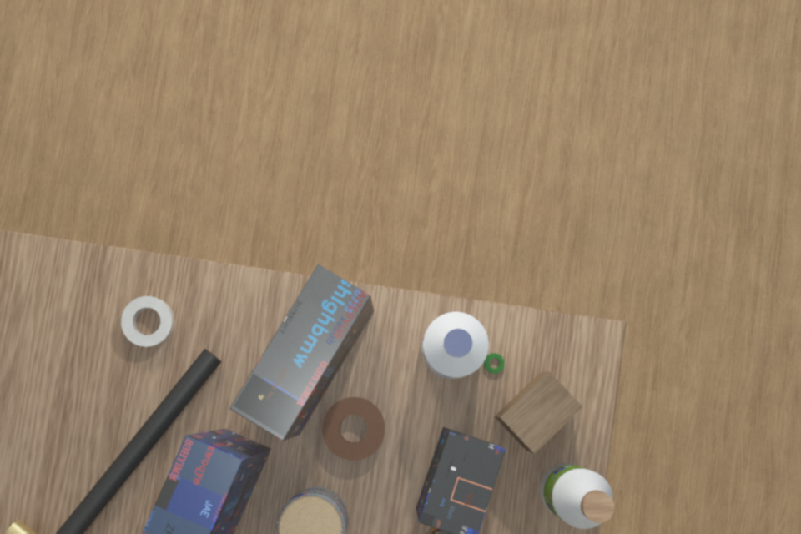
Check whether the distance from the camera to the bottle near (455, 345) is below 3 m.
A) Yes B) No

A

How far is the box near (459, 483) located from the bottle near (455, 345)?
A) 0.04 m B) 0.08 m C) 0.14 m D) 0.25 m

C

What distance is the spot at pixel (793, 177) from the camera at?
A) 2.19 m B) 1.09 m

A

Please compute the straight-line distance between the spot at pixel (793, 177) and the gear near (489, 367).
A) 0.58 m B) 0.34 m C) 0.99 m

C

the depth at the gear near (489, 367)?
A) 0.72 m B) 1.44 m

B

